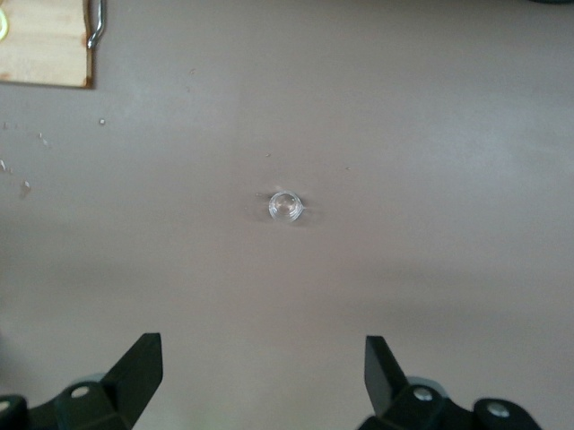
- the surface at <419, 41> depth from viewpoint (metres): 0.543
- the surface at <124, 39> depth from viewpoint (metres): 0.548
- viewer distance to the surface at <440, 64> (metres): 0.548
- the surface at <183, 389> z-depth (metres): 0.634
- 3D distance between the surface at <183, 389> and the surface at <124, 39> (metres): 0.610
- 3D distance between the surface at <477, 228> and the surface at <419, 41> (metres): 0.322
- the surface at <477, 228> range from camera (metres): 0.586
- the surface at <428, 309> distance to camera (metres): 0.607
